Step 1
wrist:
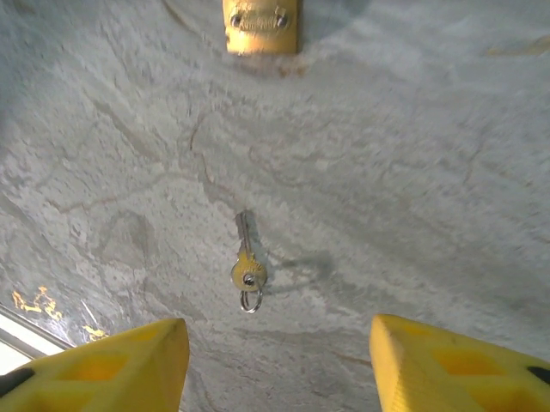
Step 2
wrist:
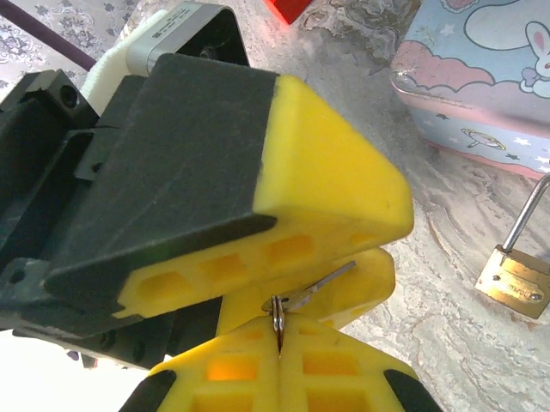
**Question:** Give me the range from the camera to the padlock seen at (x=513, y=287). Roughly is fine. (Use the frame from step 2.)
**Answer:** 164 mm

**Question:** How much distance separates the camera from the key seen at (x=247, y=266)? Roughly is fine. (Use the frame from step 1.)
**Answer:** 147 mm

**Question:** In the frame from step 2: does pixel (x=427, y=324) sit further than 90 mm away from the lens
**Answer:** yes

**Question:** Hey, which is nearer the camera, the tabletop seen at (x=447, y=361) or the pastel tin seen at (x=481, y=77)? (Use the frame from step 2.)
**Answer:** the pastel tin

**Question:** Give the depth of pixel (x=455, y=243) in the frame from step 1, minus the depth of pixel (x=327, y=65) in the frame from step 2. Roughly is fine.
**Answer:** -151 mm

